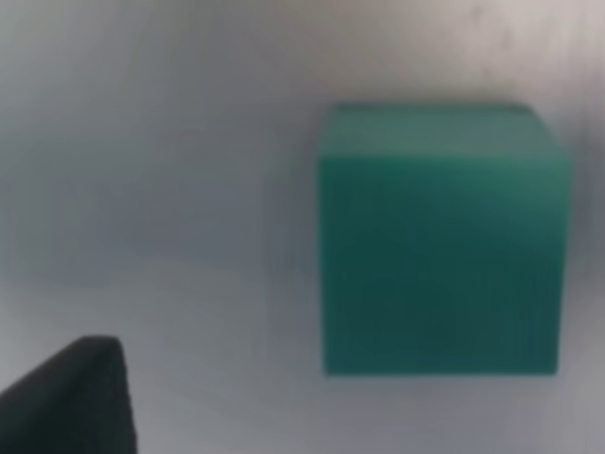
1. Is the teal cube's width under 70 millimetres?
yes
